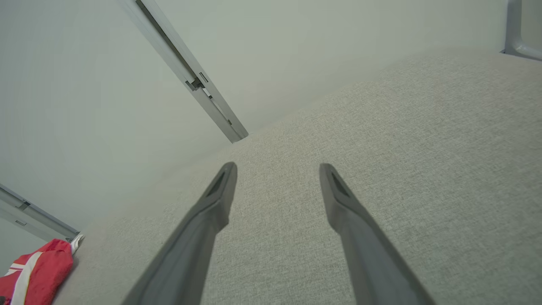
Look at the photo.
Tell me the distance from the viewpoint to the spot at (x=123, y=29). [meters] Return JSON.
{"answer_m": 0.577}
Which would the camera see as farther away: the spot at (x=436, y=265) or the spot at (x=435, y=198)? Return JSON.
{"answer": "spot at (x=435, y=198)"}
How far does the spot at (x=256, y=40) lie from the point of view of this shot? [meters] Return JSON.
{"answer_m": 0.608}
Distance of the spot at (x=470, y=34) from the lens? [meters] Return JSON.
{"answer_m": 0.621}
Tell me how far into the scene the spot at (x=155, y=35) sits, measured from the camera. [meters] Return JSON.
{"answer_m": 0.589}
